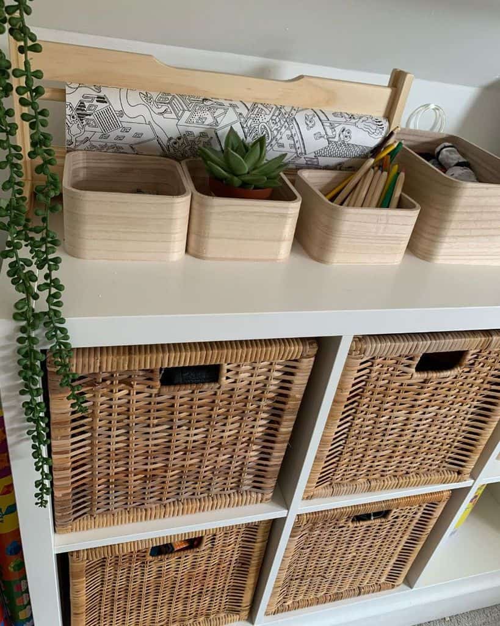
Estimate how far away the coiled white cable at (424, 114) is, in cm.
120.1
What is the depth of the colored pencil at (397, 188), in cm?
86.9
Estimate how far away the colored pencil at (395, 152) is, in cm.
93.3
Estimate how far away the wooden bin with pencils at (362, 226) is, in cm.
81.7
